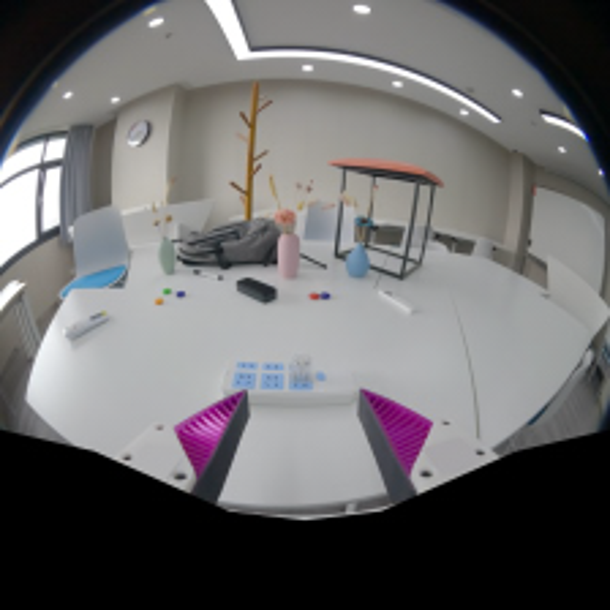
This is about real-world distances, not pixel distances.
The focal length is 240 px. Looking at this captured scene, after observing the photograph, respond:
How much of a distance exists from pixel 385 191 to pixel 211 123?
2.676 meters

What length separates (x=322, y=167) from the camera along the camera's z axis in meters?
2.806

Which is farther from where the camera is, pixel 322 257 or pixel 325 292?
pixel 322 257

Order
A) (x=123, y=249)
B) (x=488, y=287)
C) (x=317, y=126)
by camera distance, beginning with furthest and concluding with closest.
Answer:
1. (x=317, y=126)
2. (x=123, y=249)
3. (x=488, y=287)

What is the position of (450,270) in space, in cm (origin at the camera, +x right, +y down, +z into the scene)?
(86.2, -19.8, 121.7)

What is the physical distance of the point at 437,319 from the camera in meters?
0.689

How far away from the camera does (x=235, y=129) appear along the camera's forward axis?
2.471 meters

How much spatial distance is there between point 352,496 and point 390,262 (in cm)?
114.6

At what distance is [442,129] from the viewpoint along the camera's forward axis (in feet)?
8.077

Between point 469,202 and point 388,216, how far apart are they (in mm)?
1672

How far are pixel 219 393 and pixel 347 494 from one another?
282mm

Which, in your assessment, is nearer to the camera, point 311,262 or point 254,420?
point 254,420

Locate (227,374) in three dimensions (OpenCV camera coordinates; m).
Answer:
(-0.138, 0.124, 0.395)

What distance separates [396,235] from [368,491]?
3.489 metres

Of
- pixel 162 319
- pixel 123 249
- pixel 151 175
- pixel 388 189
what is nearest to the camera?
pixel 162 319

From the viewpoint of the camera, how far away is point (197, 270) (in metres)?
0.906

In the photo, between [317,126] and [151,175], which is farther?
[317,126]

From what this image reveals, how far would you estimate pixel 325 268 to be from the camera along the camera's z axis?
1.039 meters

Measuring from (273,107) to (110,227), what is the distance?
8.511 ft

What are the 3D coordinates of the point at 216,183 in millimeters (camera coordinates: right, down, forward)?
(-1225, -1660, 2822)

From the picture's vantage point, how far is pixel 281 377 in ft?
1.323

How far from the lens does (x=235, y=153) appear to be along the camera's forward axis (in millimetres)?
2655

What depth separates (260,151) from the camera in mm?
2632
